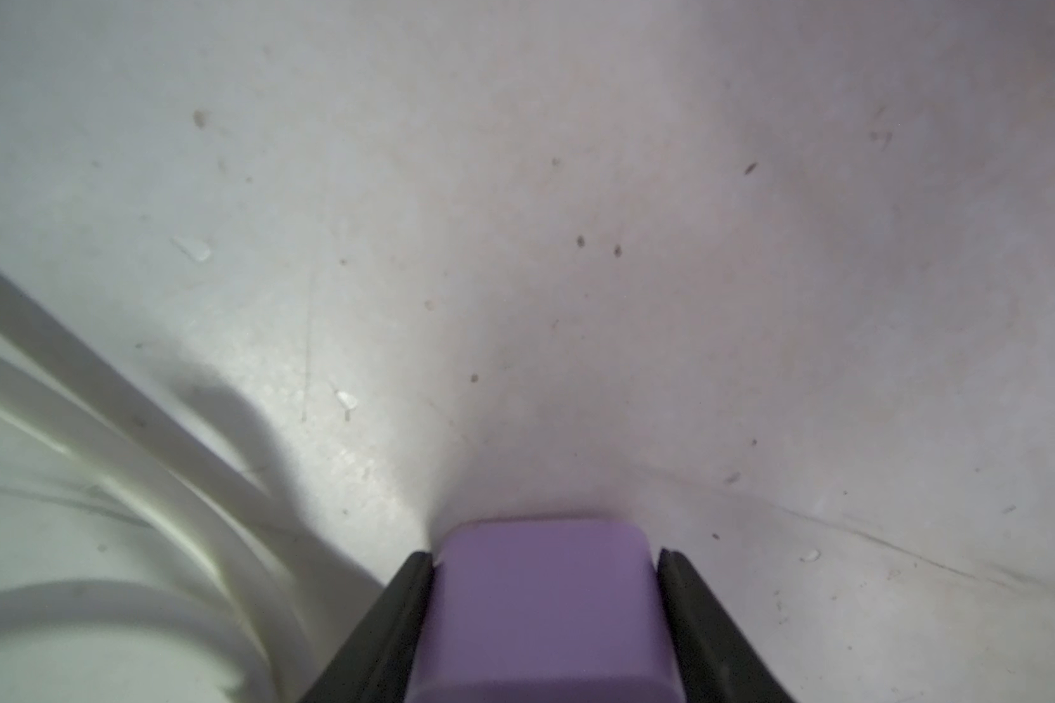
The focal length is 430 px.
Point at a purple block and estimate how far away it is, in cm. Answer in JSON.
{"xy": [544, 639], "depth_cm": 7.5}
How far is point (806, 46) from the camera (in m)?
0.072
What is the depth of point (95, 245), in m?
0.065
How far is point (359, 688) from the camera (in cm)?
6.2
